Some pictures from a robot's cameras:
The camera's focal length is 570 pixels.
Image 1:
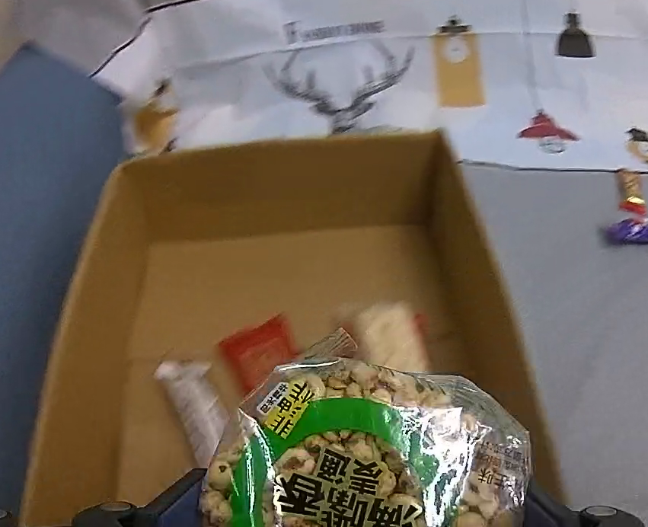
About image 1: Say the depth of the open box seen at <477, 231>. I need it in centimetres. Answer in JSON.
{"result_cm": 37.9}
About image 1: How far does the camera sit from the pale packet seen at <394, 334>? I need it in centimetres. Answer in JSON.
{"result_cm": 39.3}
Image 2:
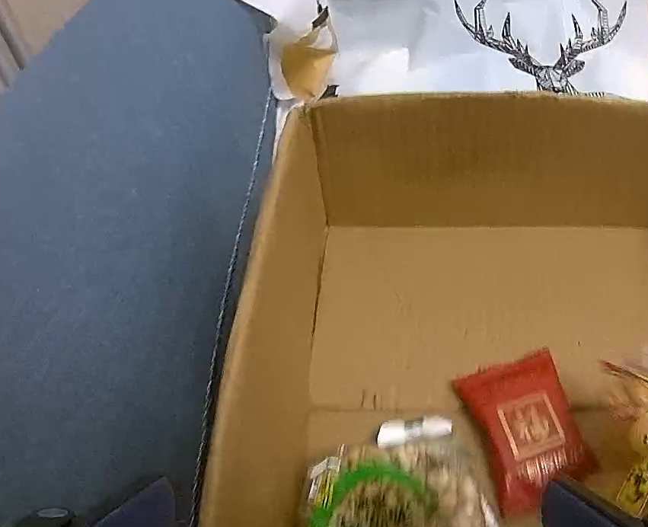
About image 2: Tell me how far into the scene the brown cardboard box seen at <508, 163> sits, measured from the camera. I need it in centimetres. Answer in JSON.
{"result_cm": 32.5}
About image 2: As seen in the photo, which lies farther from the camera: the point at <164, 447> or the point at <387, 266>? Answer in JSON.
{"result": "point at <387, 266>"}
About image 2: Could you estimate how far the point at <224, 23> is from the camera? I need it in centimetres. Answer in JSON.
{"result_cm": 42.3}
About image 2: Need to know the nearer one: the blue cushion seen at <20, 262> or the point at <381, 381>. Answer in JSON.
{"result": "blue cushion seen at <20, 262>"}
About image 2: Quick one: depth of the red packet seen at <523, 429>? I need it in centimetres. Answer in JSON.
{"result_cm": 25.7}
